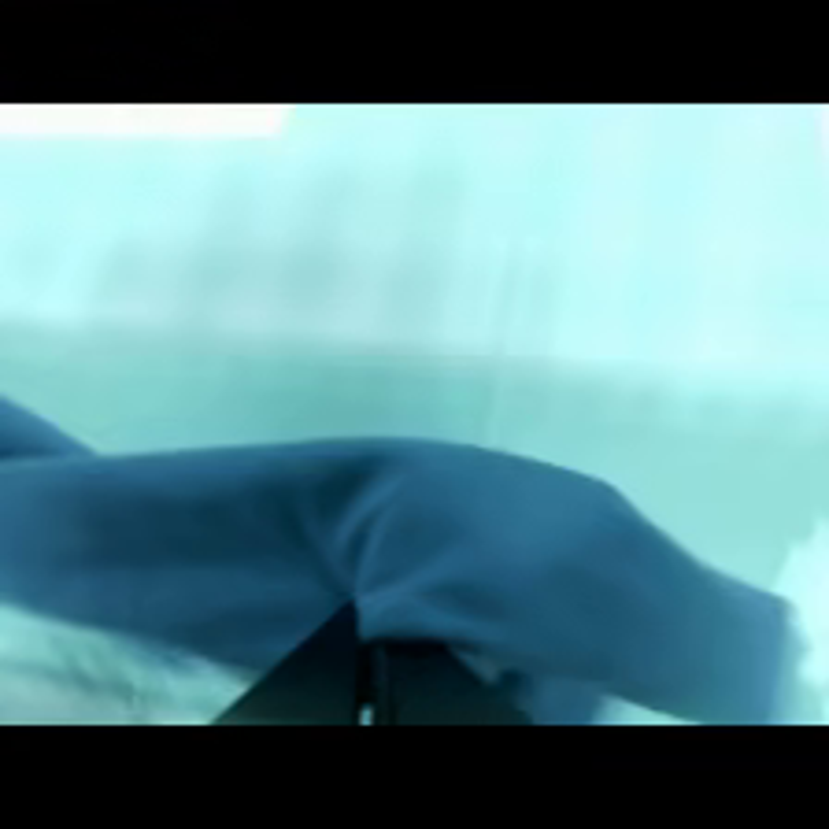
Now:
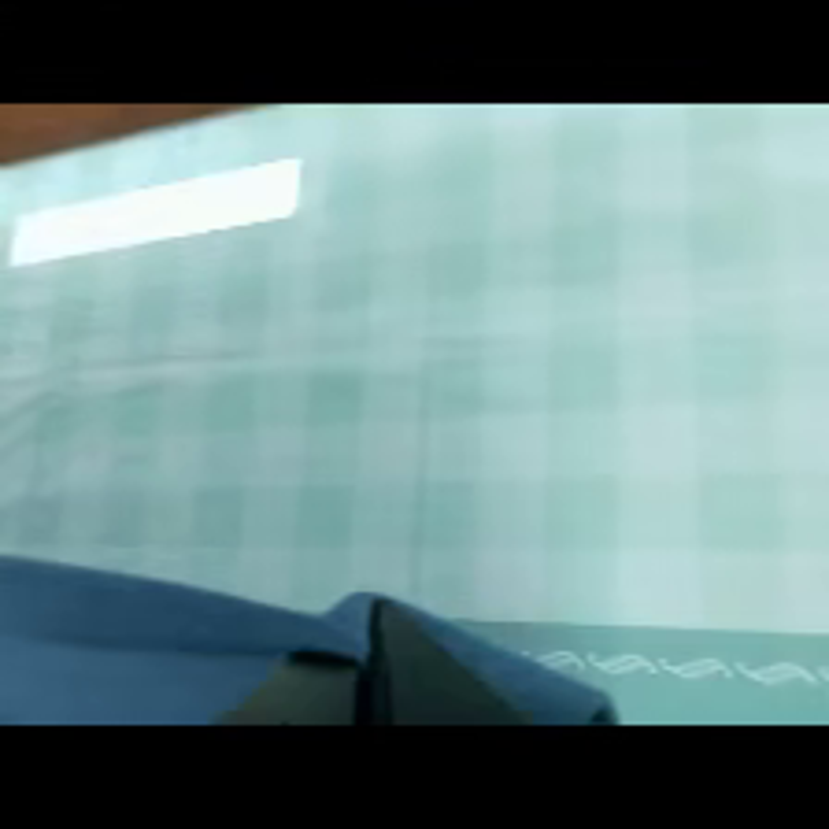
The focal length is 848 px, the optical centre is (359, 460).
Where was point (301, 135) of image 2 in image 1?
out of view
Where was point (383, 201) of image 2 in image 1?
out of view
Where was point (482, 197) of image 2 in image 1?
out of view
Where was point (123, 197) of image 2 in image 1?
out of view
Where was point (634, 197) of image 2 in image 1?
out of view
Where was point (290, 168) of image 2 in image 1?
out of view
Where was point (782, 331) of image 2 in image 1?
out of view
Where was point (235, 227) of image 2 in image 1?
out of view
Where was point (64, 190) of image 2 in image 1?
out of view
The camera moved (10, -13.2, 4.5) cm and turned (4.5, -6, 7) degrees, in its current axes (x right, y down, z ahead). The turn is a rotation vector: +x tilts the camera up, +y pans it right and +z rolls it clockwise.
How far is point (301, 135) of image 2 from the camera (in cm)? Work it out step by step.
In image 1: out of view, so can't triangulate
Estimated depth ≈ 60.9 cm
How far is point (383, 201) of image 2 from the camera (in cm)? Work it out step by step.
In image 1: out of view, so can't triangulate
Estimated depth ≈ 56.9 cm
